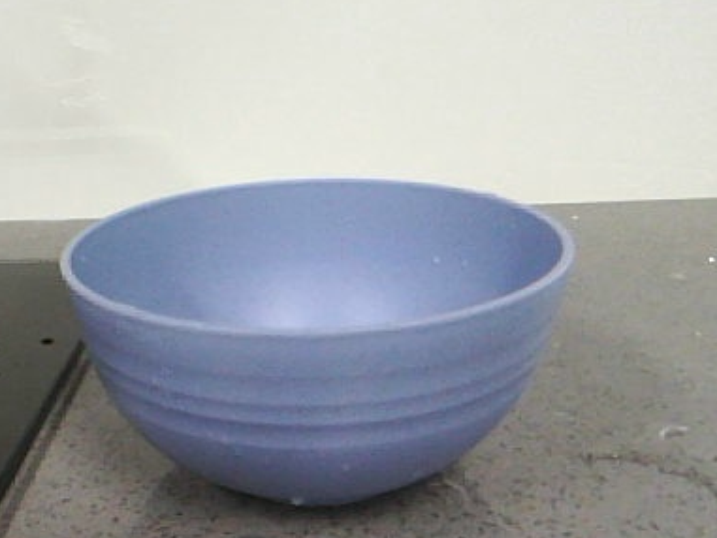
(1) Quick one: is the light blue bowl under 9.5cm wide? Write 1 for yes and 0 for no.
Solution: 0
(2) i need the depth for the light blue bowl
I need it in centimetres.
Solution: 21.1cm
